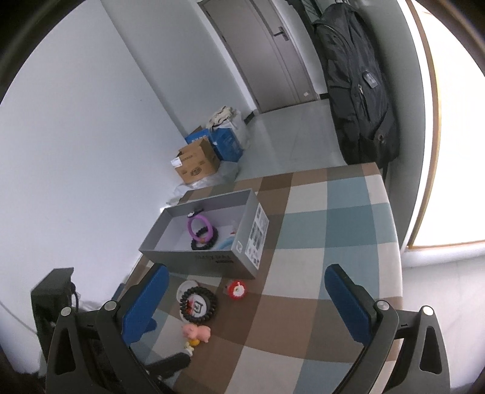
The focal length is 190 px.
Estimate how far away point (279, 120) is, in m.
1.889
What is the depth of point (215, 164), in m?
1.224
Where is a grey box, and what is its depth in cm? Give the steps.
Location: (165, 245)
Edges: (200, 275), (207, 197)
Size in the image = sqrt((207 - 200)**2 + (275 - 197)**2) = 78 px
Physical size ~ 11.4 cm
Distance from the camera = focal length * physical size / size in the image = 190 * 11.4 / 78 = 27.8 cm
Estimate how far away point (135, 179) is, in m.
1.001
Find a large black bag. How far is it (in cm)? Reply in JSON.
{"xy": [361, 105], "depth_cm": 29.6}
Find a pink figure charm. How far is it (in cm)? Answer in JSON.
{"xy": [201, 333], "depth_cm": 17.0}
